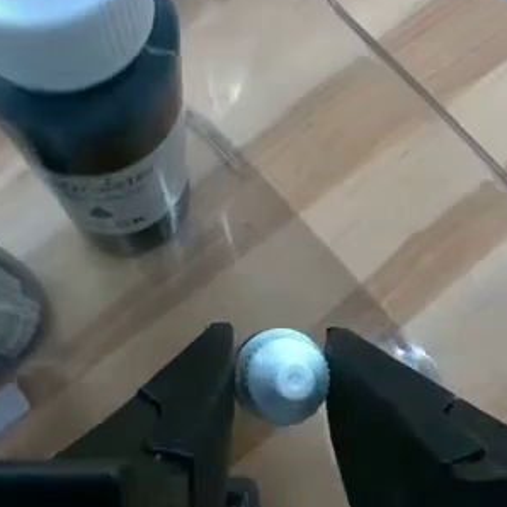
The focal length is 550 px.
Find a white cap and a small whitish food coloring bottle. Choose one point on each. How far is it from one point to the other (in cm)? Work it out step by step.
White cap: pixel (68, 29), depth ≈ 7.6 cm
Small whitish food coloring bottle: pixel (283, 371), depth ≈ 9.9 cm
Difference across the image ≈ 6.1 cm
Depth difference = 9.9 - 7.6 = 2.3 cm
Total distance = √(difference across the image² + depth difference²) = √(6.1² + 2.3²) = 6.5 cm
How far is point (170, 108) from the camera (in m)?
0.106
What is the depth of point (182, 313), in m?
0.155
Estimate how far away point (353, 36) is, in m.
0.180
